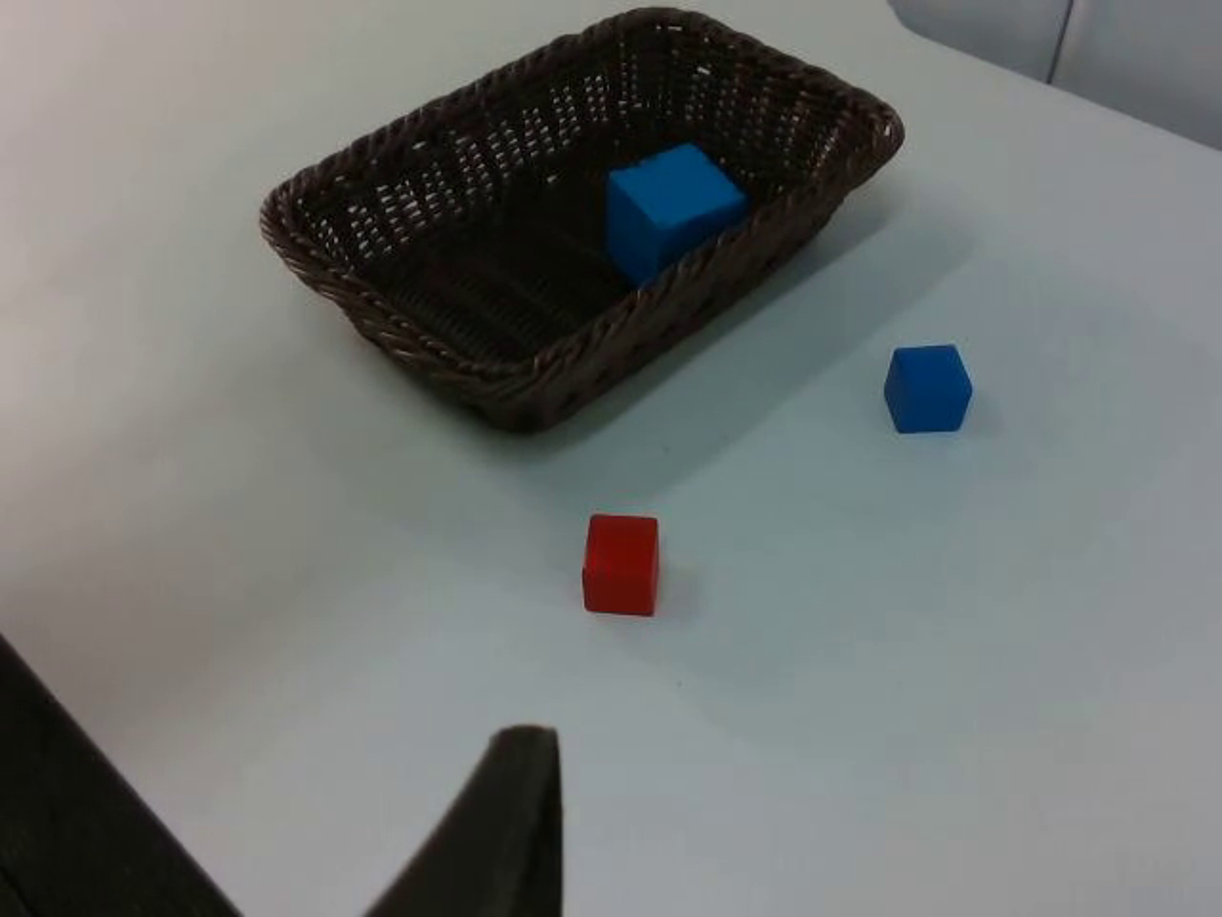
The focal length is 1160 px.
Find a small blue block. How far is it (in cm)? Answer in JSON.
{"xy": [930, 388], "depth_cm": 52.8}
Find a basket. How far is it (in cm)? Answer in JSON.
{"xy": [384, 308], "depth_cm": 50.9}
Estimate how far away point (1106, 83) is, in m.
0.756
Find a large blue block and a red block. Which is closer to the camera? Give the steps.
Large blue block: at (673, 211), depth ≈ 55.5 cm
Red block: at (621, 564), depth ≈ 46.1 cm
Compare the depths: 46.1 < 55.5
Closer to the camera: red block
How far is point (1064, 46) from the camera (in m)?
0.761
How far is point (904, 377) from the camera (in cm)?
53.3
